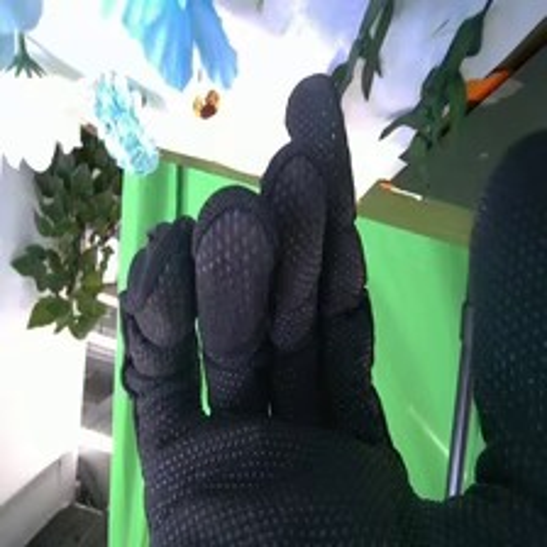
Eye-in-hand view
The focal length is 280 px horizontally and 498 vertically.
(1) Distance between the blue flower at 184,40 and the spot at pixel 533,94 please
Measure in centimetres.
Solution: 12.4
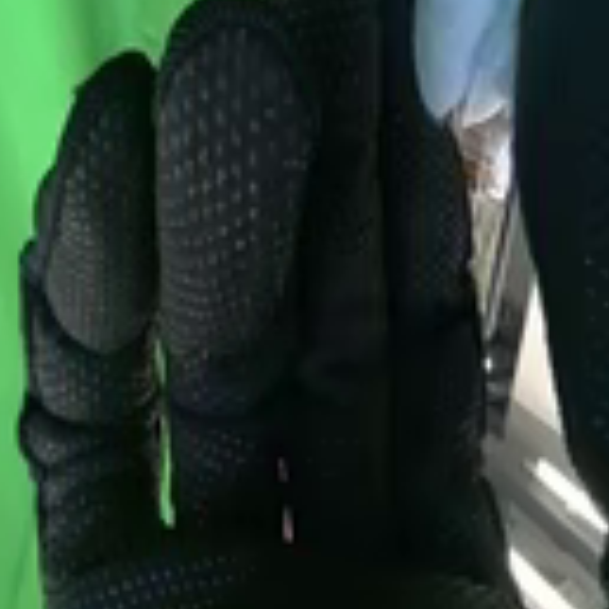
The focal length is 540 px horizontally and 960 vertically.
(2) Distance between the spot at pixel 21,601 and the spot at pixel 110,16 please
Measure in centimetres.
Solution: 78.9
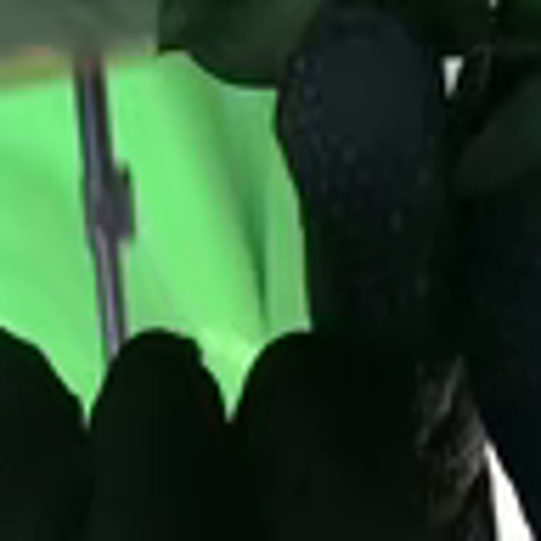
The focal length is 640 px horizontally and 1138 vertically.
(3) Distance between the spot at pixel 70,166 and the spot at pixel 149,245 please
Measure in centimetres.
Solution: 17.9
